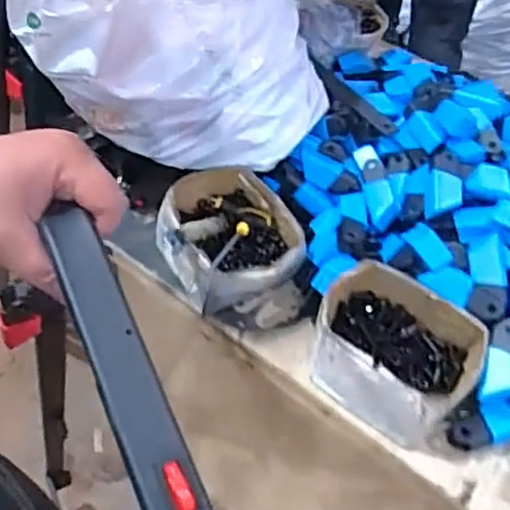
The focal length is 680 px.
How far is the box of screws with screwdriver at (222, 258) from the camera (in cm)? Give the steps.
Edge pixels: (230, 168), (230, 312)
Real size parallel to the image plane ≈ 17.0 cm
Size in pixels = 312 − 168 = 144 px
Distance = focal length × real size / size in pixels = 680 × 17.0 / 144 = 80.3 cm
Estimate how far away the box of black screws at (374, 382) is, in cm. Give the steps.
Edge pixels: (323, 295), (472, 392)
Real size parallel to the image plane ≈ 18.6 cm
Size in pixels = √((472 − 323)² + (392 − 295)²) = 178 px
Distance = focal length × real size / size in pixels = 680 × 18.6 / 178 = 71.1 cm
